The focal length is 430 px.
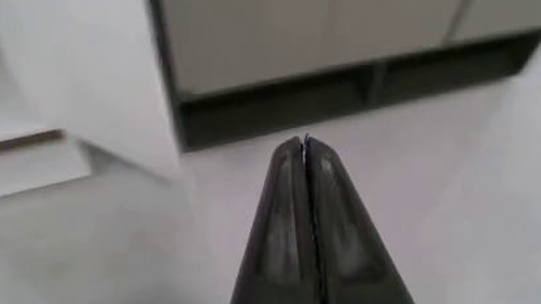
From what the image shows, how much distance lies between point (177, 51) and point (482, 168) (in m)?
0.746

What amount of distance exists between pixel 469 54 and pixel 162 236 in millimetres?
955

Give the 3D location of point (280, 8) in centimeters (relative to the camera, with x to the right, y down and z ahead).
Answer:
(1.7, -24.4, 72.4)

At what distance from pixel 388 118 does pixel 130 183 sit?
0.634 m

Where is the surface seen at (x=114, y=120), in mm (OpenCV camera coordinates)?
(-229, -46, 618)

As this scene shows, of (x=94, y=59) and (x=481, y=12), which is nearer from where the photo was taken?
(x=94, y=59)

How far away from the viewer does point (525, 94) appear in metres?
1.135

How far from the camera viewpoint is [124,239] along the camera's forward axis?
31.72 inches

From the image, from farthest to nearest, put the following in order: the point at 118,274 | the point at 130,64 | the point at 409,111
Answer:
the point at 409,111
the point at 118,274
the point at 130,64

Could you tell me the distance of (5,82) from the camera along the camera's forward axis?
81.2 cm

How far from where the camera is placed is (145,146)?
633 mm

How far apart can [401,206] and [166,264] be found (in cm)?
50.6

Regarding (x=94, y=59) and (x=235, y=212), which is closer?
(x=94, y=59)

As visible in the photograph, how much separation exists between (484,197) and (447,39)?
0.374 metres

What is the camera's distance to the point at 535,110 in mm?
1105

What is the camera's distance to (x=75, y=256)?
0.778m

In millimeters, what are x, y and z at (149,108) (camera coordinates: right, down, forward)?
(-156, -55, 547)

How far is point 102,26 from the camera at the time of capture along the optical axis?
47.1cm

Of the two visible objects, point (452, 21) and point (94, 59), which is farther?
point (452, 21)

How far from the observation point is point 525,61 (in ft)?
3.822

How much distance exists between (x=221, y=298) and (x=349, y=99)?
0.589 m

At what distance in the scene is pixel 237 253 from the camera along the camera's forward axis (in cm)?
80.4

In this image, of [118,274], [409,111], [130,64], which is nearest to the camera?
[130,64]
